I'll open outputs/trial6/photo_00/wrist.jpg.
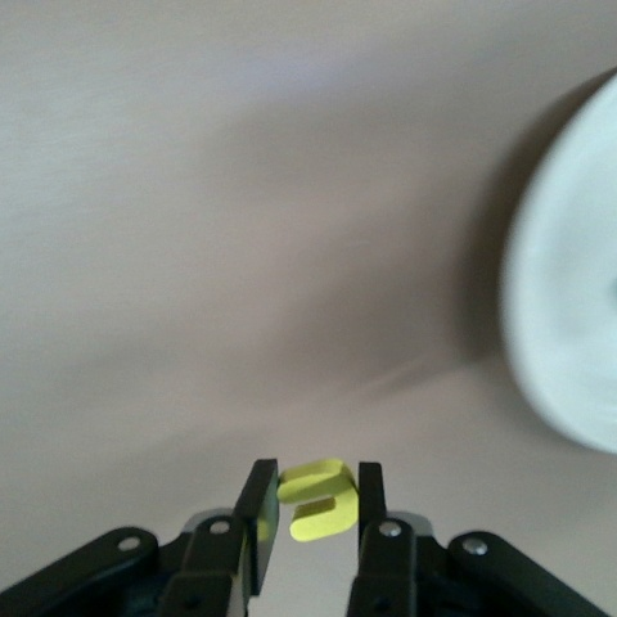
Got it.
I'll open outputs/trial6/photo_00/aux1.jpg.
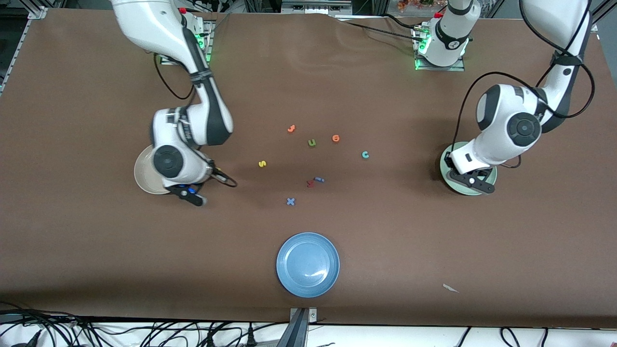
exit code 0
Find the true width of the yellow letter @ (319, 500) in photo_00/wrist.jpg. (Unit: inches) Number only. 0.8
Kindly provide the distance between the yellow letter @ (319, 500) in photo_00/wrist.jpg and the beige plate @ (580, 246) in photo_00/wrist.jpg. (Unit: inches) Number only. 6.4
